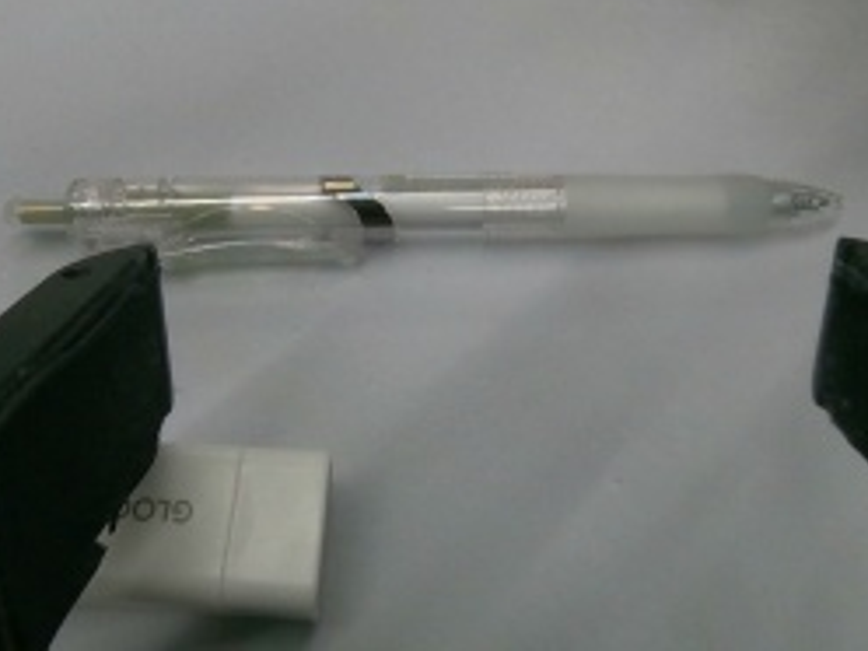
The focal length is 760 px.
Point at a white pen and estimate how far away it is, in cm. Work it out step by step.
Position in the image: (215, 222)
Endpoints: (22, 225), (838, 213)
Size in pixels = √((838 − 22)² + (225 − 213)²) = 816 px
Actual size ≈ 15.4 cm
Distance = focal length × actual size / size in pixels = 760 × 15.4 / 816 = 14.3 cm
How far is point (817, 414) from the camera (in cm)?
12.8
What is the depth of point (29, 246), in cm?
13.6
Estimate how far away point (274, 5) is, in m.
0.169
